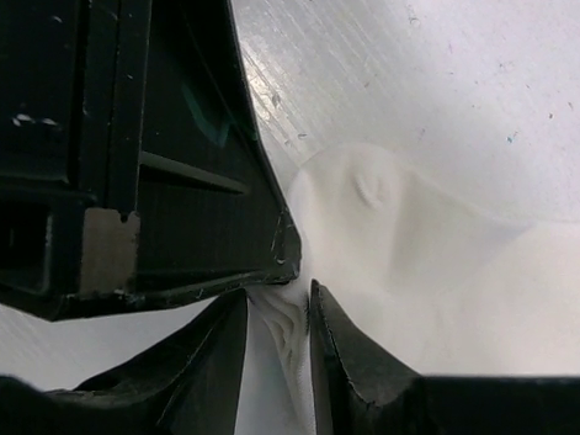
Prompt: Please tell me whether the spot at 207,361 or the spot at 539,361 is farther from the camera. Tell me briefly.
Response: the spot at 539,361

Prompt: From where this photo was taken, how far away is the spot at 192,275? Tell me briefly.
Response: 9.9 centimetres, roughly.

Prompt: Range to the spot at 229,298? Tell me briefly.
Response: About 12.9 centimetres from the camera.

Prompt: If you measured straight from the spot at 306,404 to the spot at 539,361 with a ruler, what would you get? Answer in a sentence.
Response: It comes to 8.6 centimetres.

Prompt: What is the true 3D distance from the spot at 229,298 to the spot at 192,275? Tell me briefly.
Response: Just about 3.2 centimetres.

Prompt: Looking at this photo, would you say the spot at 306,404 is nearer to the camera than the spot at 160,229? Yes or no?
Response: no

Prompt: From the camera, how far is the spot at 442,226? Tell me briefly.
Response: Around 16.6 centimetres.

